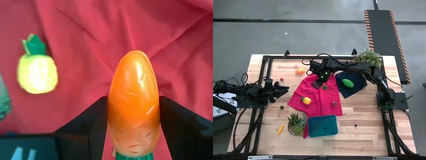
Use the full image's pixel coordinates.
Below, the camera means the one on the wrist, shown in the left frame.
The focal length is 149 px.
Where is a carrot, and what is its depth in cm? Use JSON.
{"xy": [133, 102], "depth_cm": 8.7}
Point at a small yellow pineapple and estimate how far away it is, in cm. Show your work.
Location: (37, 73)
Edge pixels: (37, 35), (37, 93)
Apparent size = 93 - 35 = 58 px
Real size: about 7.8 cm
Distance = focal length * real size / apparent size = 149 * 7.8 / 58 = 20.0 cm
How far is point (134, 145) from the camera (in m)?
0.092
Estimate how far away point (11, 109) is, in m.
0.250
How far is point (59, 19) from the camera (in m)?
0.200
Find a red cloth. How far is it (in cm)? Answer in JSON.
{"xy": [210, 44], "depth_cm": 16.7}
